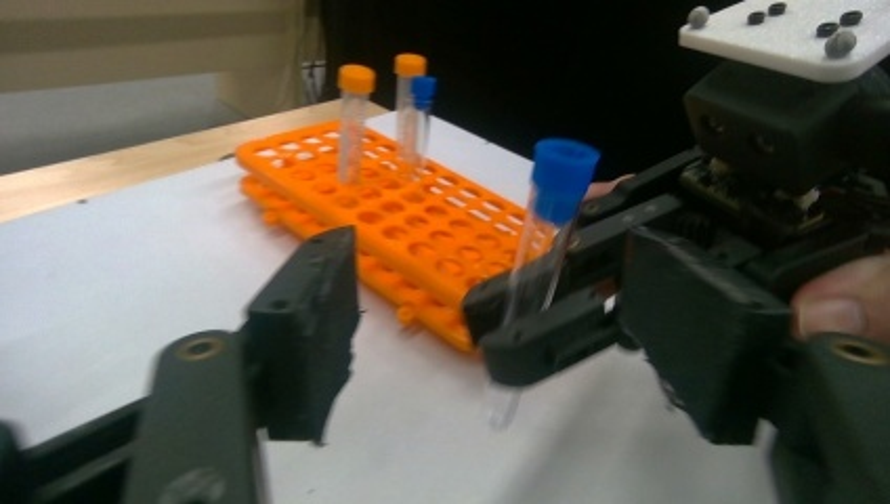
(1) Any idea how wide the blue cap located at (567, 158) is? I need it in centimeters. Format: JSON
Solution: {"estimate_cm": 1.4}
